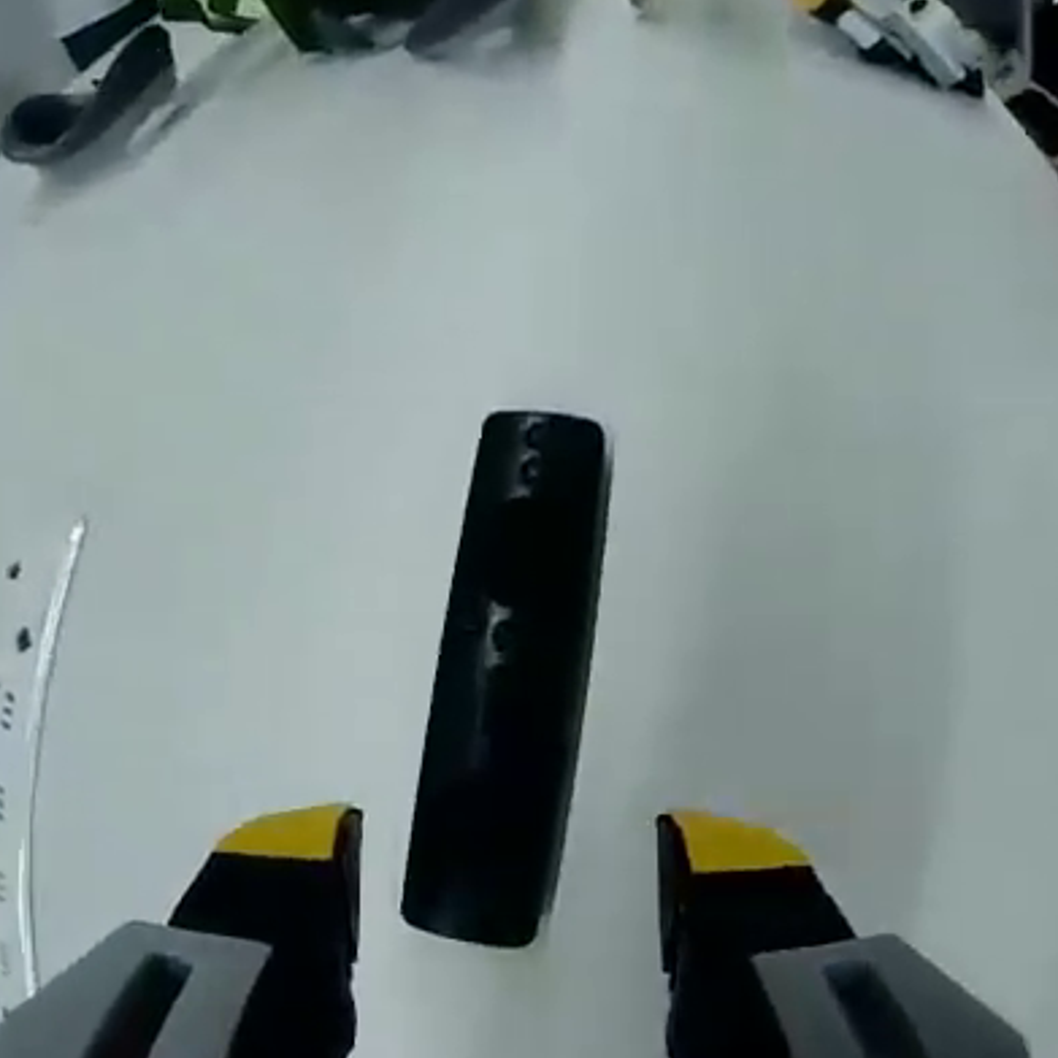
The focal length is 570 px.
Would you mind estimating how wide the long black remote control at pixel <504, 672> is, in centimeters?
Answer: Maybe 3.9 cm.
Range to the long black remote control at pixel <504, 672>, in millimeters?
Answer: Around 142 mm.
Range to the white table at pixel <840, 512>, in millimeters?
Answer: It's about 160 mm away.
